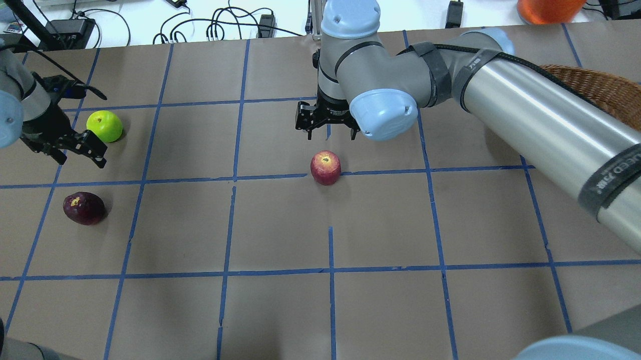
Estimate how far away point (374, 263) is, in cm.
78.7
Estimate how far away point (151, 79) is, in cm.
104.4
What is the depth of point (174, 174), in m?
0.906
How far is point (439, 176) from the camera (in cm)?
86.6
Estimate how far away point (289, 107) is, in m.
0.977
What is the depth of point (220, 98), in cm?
100.0
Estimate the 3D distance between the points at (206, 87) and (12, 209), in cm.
58.7
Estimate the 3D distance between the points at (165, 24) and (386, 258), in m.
1.083
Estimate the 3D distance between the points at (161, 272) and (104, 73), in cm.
67.0
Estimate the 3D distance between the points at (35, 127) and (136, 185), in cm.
30.5
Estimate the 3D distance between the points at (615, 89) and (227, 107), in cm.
102.1
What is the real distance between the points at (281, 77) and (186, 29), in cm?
46.7
